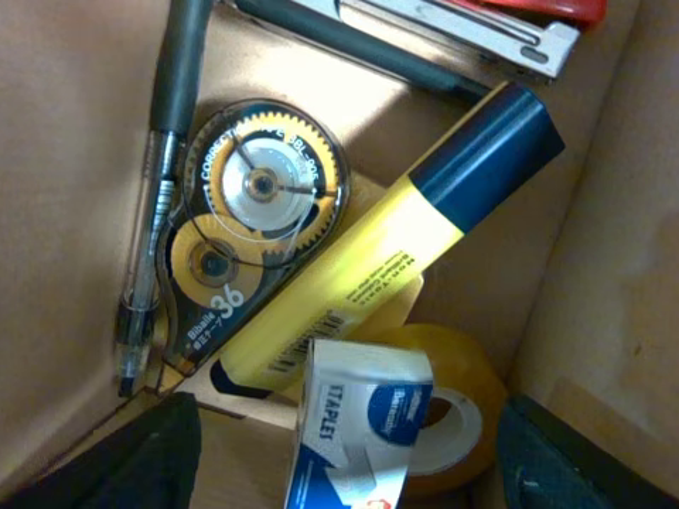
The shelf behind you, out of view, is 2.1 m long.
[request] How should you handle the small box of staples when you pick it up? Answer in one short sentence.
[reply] Grip it gently by its sides and keep it level so the box isn't crushed and no staples spill out.
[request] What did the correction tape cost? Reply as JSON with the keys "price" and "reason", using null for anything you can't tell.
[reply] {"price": null, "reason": "I can't tell what it cost from the photo."}
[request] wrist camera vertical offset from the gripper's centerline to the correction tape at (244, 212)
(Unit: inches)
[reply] 0.9 up
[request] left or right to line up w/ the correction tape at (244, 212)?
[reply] left
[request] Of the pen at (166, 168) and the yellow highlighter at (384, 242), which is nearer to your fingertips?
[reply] yellow highlighter
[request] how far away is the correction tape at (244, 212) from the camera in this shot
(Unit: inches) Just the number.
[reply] 5.3
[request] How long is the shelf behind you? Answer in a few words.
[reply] 2.1 m long.
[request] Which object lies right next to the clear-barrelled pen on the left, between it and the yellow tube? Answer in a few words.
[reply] The correction tape dispenser.
